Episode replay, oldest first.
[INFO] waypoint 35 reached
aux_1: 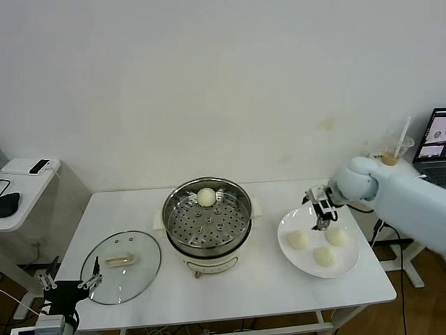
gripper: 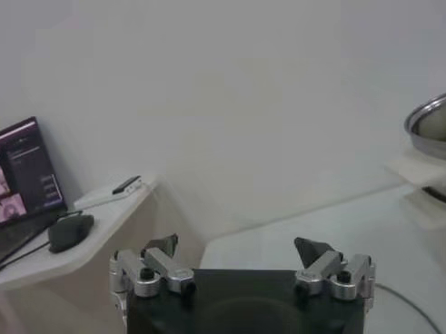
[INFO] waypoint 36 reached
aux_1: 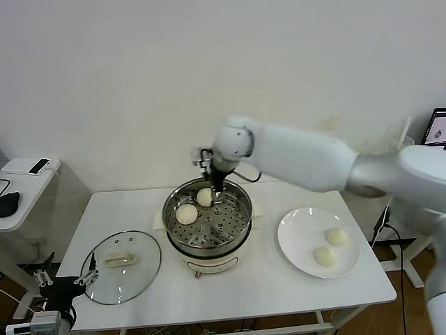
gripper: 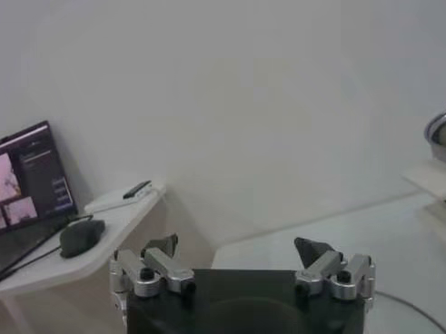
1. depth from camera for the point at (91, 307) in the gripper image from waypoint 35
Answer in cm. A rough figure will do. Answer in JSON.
{"estimate_cm": 90}
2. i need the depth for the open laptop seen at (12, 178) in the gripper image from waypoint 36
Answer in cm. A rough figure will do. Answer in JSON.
{"estimate_cm": 80}
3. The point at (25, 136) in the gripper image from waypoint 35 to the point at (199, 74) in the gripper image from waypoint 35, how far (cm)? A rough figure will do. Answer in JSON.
{"estimate_cm": 48}
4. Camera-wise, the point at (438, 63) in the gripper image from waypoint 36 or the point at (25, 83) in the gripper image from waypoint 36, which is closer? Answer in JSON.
{"estimate": "point at (438, 63) in the gripper image from waypoint 36"}
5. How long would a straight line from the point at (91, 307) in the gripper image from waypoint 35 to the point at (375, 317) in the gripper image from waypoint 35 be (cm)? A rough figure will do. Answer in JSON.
{"estimate_cm": 82}
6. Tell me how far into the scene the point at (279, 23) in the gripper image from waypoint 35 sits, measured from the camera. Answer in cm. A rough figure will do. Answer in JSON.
{"estimate_cm": 61}
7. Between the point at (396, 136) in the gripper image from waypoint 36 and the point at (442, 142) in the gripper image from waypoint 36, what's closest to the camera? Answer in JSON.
{"estimate": "point at (442, 142) in the gripper image from waypoint 36"}
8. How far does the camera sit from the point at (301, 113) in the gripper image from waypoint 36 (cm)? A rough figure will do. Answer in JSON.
{"estimate_cm": 65}
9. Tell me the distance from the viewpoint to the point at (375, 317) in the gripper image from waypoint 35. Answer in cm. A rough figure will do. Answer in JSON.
{"estimate_cm": 40}
